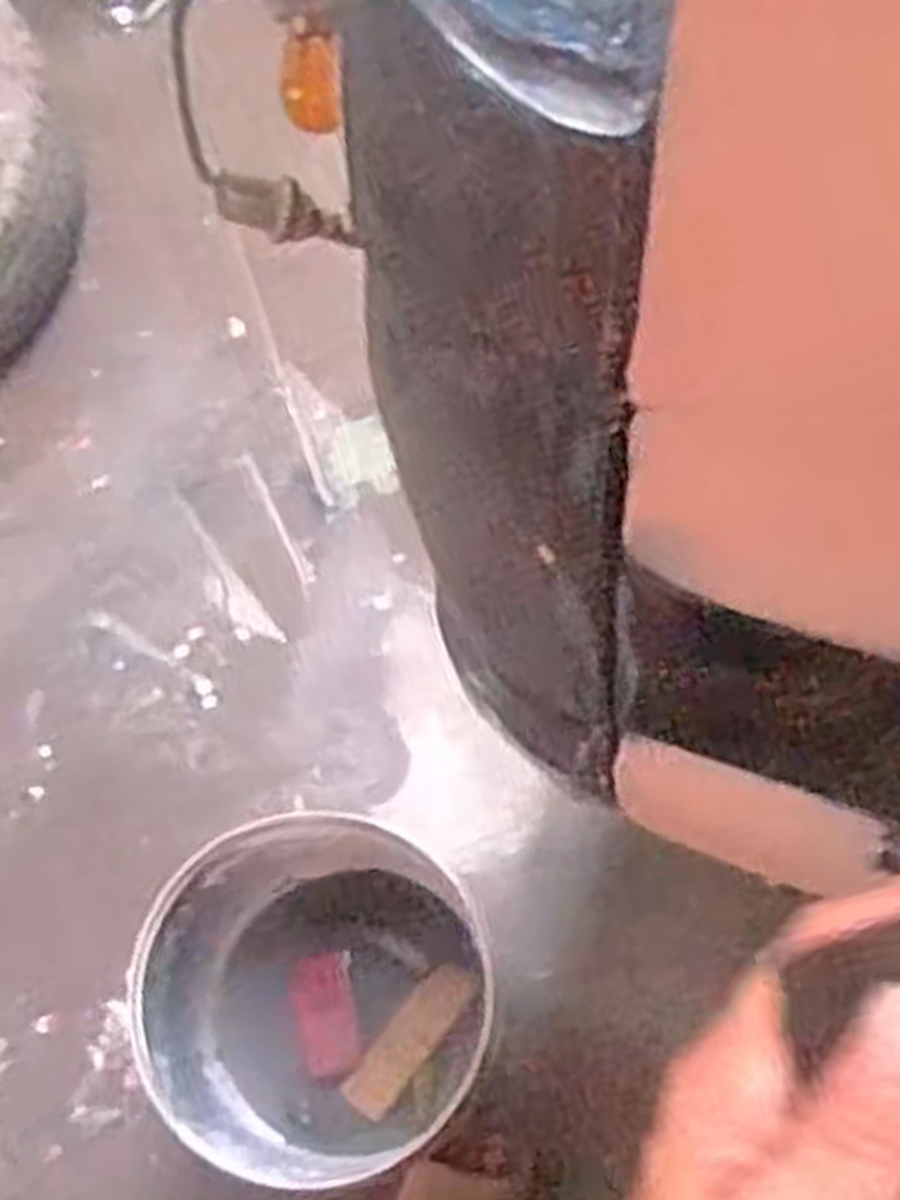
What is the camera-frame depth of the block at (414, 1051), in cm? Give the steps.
Edges: (465, 969), (355, 1112)
Real size across the line of sight ≈ 16.9 cm
Size in pixels = sqrt((465 - 355)^2 + (1112 - 969)^2) = 180 px
Focal length ≈ 1340 px
Distance from the camera = focal length * real size / size in pixels = 1340 * 16.9 / 180 = 125.8 cm
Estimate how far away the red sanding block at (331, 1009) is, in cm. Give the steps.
Edges: (314, 954), (339, 1083)
Real size across the line of sight ≈ 12.1 cm
Size in pixels = sqrt((339 - 314)^2 + (1083 - 954)^2) = 131 px
Distance from the camera = focal length * real size / size in pixels = 1340 * 12.1 / 131 = 123.8 cm
